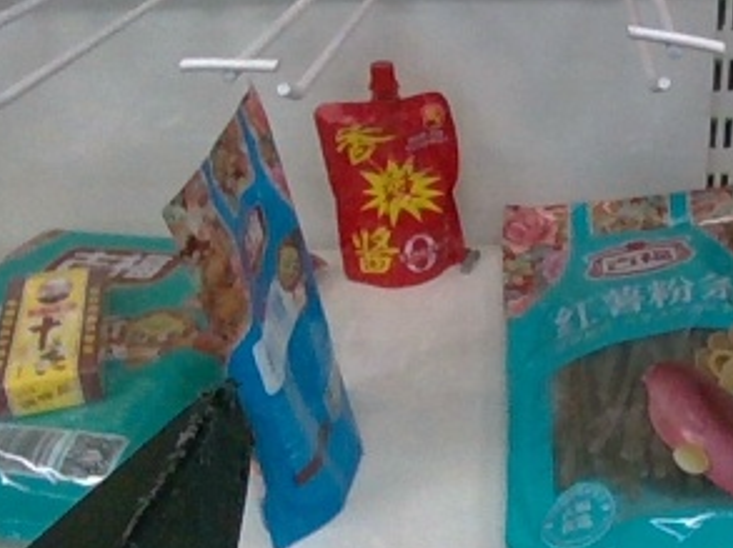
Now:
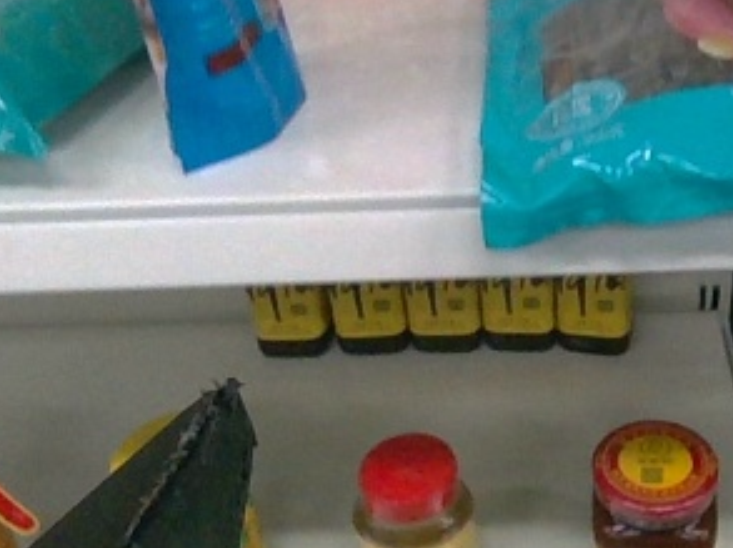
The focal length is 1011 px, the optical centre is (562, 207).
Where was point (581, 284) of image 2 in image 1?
hidden
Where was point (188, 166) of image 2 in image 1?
[279, 546]
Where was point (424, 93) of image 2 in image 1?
[456, 445]
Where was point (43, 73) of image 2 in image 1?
hidden
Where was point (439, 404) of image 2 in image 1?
out of view
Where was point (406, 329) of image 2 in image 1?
hidden
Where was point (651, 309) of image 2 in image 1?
hidden
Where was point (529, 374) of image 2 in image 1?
out of view
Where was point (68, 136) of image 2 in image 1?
hidden
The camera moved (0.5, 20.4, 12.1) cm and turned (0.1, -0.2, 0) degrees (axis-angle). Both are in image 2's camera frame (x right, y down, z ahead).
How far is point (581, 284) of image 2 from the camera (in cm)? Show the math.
In image 1: hidden, so can't triangulate
Estimated depth: about 77.7 cm
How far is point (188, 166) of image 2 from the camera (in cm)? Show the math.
In image 1: (279, 546)
Lens distortion: small
With the camera's turn undone = (279, 546) rotated by (-0.1, 0.2, 0) degrees = (283, 548)
Parallax in y = 548 - 166 = 382 px
Pixels from centre = 548 - 207 = 341 px
Depth = (focal length * move down - pixels from centre * move ahead) / parallax = (1011 * 20.4 - 341 * 12.1) / 382 = (20624.4 - 4126.1) / 382 = 16498.3 / 382 = 43.2 cm
